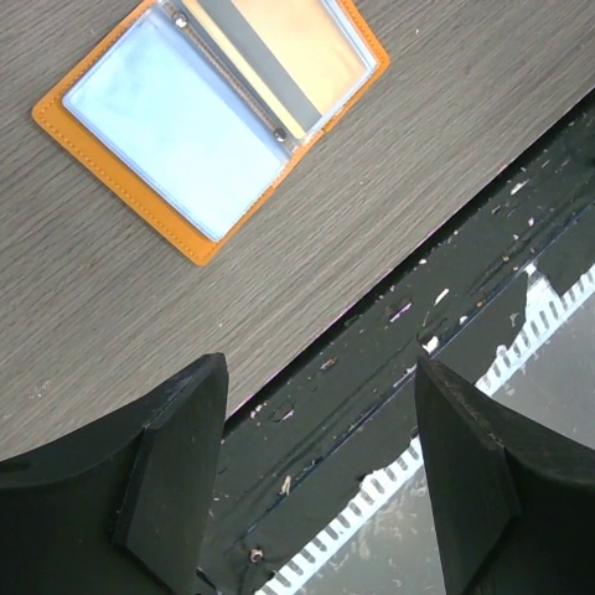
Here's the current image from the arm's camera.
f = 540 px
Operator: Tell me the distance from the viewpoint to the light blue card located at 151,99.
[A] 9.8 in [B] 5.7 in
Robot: A
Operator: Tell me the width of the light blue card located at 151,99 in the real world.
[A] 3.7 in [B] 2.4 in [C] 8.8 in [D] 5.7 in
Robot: B
